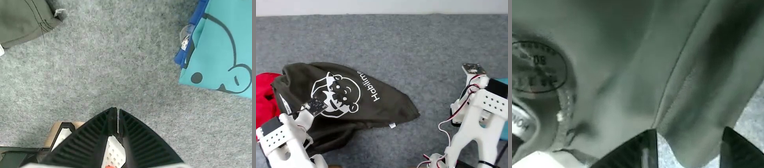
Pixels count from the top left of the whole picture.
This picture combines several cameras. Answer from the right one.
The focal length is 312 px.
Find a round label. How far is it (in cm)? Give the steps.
Pixel: (528, 64)
Opposite edges: (514, 89), (545, 45)
Size in the image = √((545 - 514)² + (89 - 45)²) = 54 px
Real size ≈ 2.3 cm
Distance = focal length × real size / size in the image = 312 × 2.3 / 54 = 13.3 cm
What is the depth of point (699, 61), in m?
0.152
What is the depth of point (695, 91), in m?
0.153
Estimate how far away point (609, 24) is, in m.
0.145
